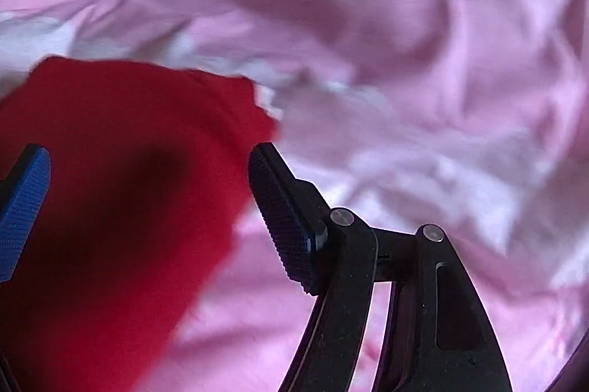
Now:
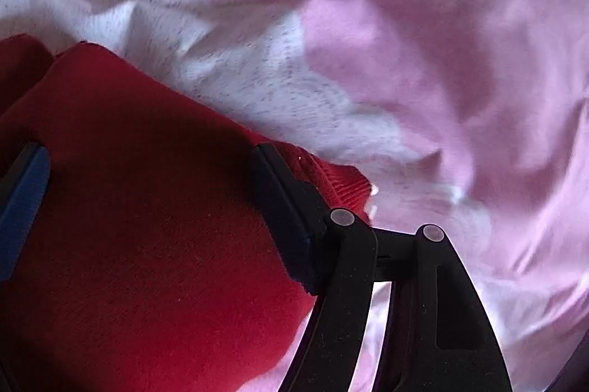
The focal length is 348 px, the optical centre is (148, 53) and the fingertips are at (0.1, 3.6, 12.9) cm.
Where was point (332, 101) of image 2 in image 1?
[216, 67]
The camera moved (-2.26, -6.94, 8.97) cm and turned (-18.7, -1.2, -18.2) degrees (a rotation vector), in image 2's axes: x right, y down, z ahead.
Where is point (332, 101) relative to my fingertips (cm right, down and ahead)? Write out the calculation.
In image 1: (216, 67)
Lens distortion: noticeable, but triangulation still works here
With the camera's turn undone = (216, 67) rotated by (18.7, 1.2, 18.2) degrees = (236, -25)
Shift in y = -25 − 101 = -126 px
Pixels from centre = -25 − 53 = -78 px
Depth = (focal length × move down − pixels from centre × move ahead) ÷ shift = (348 × (-6.94) − (-78) × 8.97) ÷ (-126) = (-2415.12 − (-699.66)) ÷ (-126) = -1715.46 ÷ (-126) = 13.6 cm
Right of the camera ≈ 8.0 cm
Down from the camera ≈ 2.1 cm
Offset = (right, down, depth) − fingertips = (8.0, 2.1, 13.6) − (0.1, 3.6, 12.9) = (7.9, -1.5, 0.7) cm
Between the fingers? no
